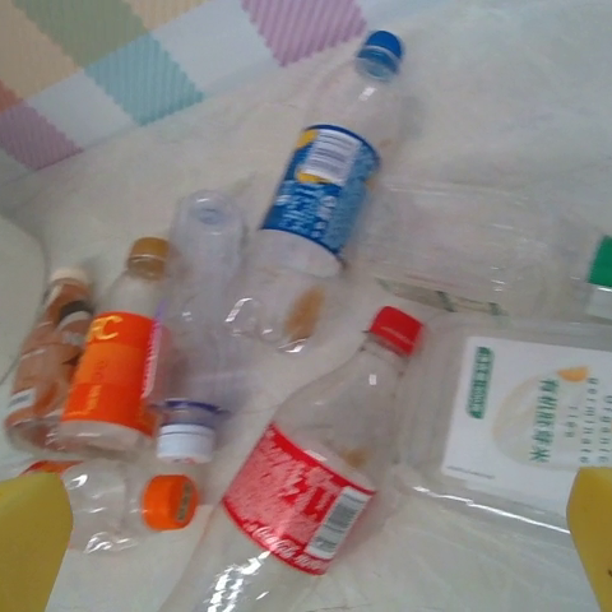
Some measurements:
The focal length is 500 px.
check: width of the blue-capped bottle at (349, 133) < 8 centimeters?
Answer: Yep
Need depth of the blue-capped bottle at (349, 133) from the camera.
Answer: 30.3 centimeters
